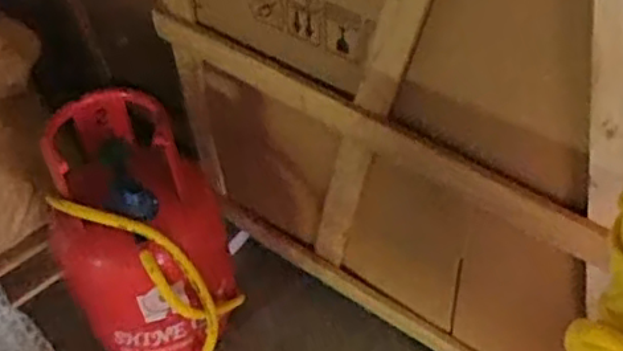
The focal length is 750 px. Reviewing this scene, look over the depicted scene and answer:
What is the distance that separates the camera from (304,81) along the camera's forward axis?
3.819 ft

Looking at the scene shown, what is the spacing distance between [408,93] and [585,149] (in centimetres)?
25.5

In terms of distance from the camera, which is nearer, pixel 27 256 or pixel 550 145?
pixel 550 145

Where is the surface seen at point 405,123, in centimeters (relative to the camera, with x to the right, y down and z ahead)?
(13.7, -7.5, 109.0)

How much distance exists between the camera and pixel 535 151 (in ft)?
3.241

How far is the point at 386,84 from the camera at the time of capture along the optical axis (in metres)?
1.075

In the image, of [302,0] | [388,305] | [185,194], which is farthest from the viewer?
[388,305]

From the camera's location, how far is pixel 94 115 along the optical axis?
1207 millimetres

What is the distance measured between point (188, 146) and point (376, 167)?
17.97 inches

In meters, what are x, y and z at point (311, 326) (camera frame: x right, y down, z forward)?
(0.000, 0.309, 1.548)

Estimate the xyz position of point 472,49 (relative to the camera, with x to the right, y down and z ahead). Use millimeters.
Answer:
(206, -160, 949)

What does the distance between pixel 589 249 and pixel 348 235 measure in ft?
1.737

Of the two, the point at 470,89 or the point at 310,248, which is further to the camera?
the point at 310,248

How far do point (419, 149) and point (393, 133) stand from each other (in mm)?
47

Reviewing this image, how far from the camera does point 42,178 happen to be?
1.557m

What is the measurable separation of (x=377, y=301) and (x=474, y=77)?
0.645 metres

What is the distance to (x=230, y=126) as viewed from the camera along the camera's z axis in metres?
1.419

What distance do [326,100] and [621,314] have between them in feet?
2.585

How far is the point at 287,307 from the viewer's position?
62.34 inches

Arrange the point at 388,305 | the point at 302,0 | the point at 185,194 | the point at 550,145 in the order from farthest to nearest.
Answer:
the point at 388,305
the point at 185,194
the point at 302,0
the point at 550,145

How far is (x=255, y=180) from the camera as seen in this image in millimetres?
1480

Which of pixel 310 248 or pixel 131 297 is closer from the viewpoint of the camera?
pixel 131 297

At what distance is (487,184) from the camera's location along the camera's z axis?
100.5 centimetres
